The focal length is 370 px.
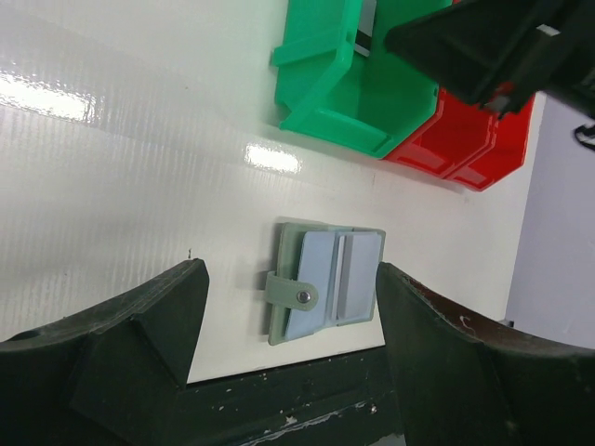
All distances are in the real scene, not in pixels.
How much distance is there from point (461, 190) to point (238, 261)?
37.8 centimetres

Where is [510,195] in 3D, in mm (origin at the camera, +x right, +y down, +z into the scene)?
(383, -57, 661)

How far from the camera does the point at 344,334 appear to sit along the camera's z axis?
39.0 centimetres

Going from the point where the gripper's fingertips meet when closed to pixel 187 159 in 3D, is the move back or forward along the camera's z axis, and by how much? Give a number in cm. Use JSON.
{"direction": "forward", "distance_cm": 9.5}

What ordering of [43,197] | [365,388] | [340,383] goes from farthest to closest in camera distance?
1. [365,388]
2. [340,383]
3. [43,197]

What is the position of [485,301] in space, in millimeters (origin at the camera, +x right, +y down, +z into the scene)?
(333, 135, 653)

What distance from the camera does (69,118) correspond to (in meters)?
0.20

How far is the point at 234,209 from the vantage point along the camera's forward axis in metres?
0.28

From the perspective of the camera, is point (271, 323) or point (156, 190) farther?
point (271, 323)

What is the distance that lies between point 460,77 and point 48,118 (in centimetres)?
23.6

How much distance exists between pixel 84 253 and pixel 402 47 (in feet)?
0.78

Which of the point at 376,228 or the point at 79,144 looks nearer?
the point at 79,144

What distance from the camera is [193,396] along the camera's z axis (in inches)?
10.87

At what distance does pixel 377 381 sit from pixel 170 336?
39.5 centimetres

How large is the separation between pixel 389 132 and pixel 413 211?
5.87 inches

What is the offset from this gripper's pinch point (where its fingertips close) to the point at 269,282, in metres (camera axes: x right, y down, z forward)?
(-0.021, 0.028, 0.134)

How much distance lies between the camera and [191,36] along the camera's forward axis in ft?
0.77

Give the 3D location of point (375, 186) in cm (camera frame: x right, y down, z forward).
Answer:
(7.8, -4.3, 38.7)

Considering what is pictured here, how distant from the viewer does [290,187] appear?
1.011 feet

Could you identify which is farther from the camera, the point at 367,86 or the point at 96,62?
the point at 367,86

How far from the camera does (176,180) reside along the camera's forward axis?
9.51 inches

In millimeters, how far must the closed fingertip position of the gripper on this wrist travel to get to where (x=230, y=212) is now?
135

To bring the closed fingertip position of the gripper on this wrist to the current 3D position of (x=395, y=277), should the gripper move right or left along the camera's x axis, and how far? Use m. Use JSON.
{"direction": "right", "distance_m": 0.035}

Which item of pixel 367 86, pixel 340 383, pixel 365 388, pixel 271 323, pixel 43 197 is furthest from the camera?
pixel 365 388

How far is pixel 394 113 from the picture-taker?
0.32 meters

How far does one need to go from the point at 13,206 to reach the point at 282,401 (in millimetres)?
269

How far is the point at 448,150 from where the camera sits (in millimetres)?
411
